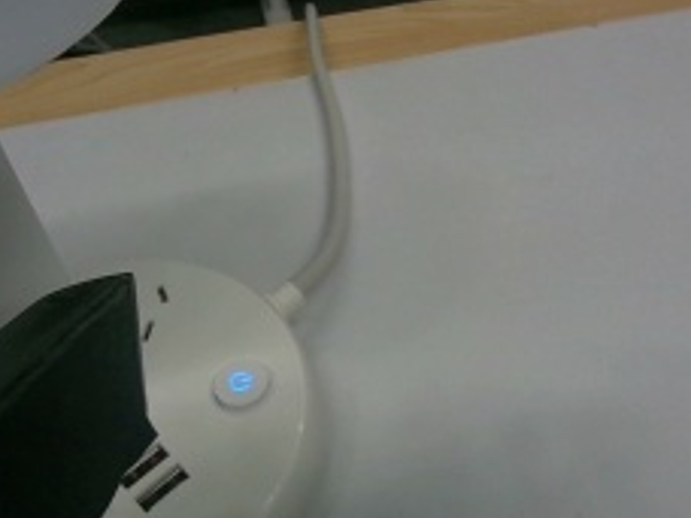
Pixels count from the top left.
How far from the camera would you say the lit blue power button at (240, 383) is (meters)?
About 0.183m.
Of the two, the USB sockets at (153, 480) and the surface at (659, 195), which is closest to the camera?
The USB sockets at (153, 480), I think.
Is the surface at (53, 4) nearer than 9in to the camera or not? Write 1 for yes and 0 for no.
1
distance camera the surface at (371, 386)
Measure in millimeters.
I'd estimate 215mm.
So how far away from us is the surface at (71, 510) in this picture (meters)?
I'd estimate 0.076m.
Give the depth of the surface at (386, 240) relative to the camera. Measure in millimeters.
I'd say 260mm.
